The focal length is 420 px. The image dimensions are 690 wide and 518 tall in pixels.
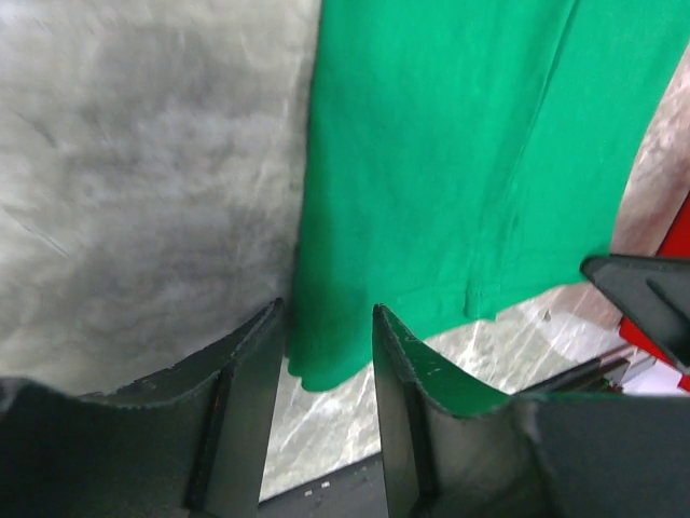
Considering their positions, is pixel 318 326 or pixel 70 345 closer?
pixel 70 345

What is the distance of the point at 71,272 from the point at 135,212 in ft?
0.07

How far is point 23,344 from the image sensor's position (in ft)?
0.35

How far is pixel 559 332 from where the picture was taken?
1.109 feet

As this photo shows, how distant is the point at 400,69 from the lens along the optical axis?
0.14m

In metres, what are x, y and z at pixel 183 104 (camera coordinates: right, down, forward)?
(-0.040, -0.039, 0.105)

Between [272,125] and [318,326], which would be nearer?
[272,125]

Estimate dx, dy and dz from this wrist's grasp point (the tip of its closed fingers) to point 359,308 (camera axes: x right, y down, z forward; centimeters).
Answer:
(1.2, 0.1, 1.7)

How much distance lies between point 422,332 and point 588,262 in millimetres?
140

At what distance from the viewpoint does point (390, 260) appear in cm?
17.0

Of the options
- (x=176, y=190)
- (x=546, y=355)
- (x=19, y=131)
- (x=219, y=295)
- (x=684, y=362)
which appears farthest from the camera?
(x=546, y=355)

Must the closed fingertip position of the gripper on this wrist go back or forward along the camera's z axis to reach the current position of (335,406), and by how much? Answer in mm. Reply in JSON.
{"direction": "forward", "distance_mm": 49}

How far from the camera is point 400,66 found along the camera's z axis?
0.446ft

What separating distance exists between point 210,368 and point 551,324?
30.0cm

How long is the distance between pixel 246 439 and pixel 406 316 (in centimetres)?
11.0

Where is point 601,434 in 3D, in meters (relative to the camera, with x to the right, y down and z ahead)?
(0.019, 0.013, 0.031)

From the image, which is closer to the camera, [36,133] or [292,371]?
[36,133]

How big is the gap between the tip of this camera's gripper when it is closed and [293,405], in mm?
56

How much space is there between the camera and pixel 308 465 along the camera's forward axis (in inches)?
8.16

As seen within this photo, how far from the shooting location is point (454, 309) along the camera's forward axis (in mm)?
213

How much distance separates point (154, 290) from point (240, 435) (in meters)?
0.05

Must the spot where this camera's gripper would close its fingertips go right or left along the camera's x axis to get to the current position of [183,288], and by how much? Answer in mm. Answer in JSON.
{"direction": "left", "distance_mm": 42}

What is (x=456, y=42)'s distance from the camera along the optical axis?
145 millimetres

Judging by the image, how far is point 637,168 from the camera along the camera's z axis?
0.29 meters

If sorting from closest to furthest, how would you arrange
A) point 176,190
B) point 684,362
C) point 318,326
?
1. point 176,190
2. point 318,326
3. point 684,362

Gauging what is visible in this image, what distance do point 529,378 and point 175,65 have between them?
34.1cm

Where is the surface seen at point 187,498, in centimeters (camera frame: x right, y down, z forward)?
(-2.5, 3.8, 6.7)
